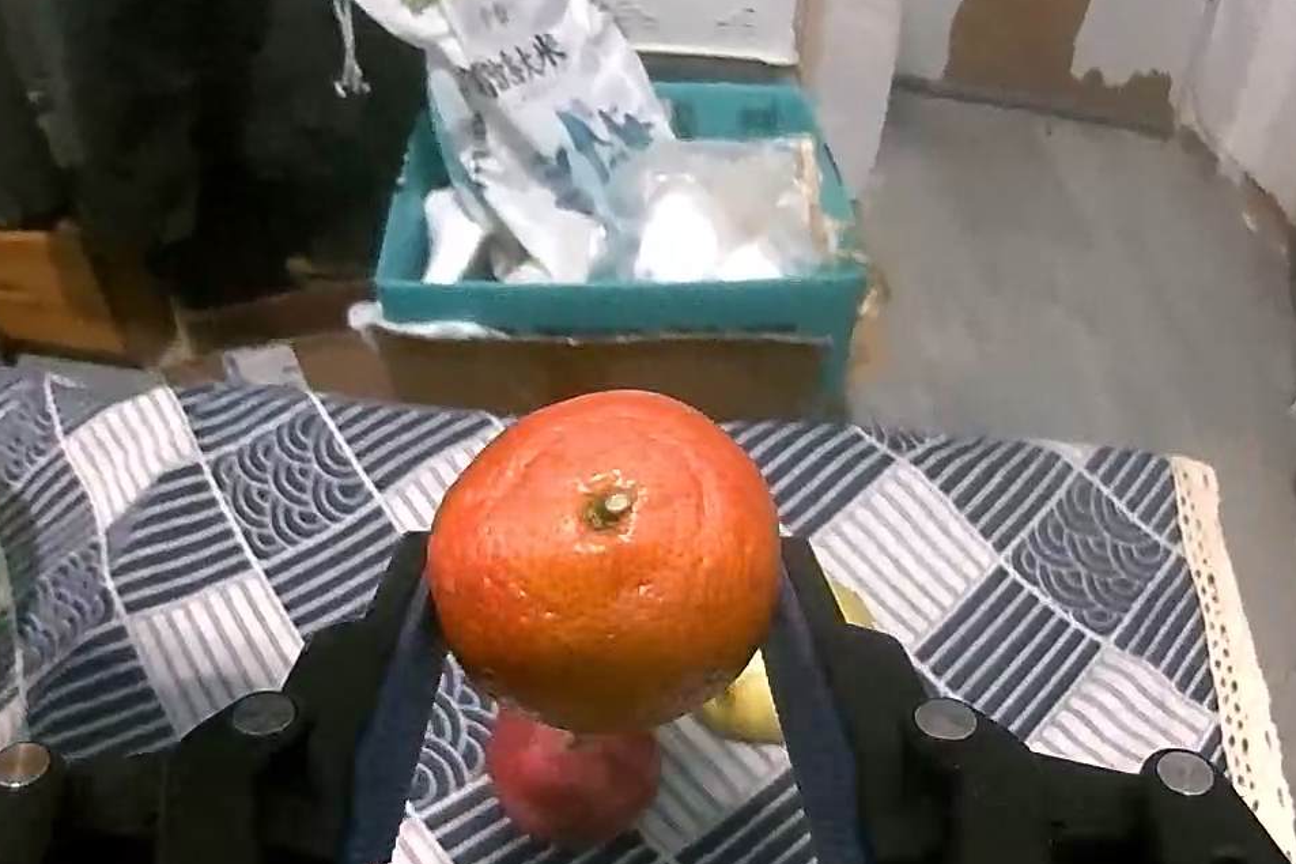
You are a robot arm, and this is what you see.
With the red apple located at (573, 791) as the goal, is the required motion of the teal box located at (815, 306) to the left or to the right in the image?
Options: right | left
Answer: left
Does sliding the small orange located at (604, 558) across to the teal box located at (815, 306) bring it closer to the camera or take it farther from the camera?
Options: closer | farther
Answer: farther
Compared to the small orange located at (604, 558), is the teal box located at (815, 306) more to the left or to the right in this photo?
Options: left | right
Answer: right
Which direction on screen, down or up, brings the small orange located at (604, 558) to the teal box located at (815, 306)?
Options: down | up
Answer: up
Is the red apple located at (573, 791) farther from the camera than the small orange located at (604, 558)? Answer farther if so, closer if not.
Options: farther | closer
Answer: farther
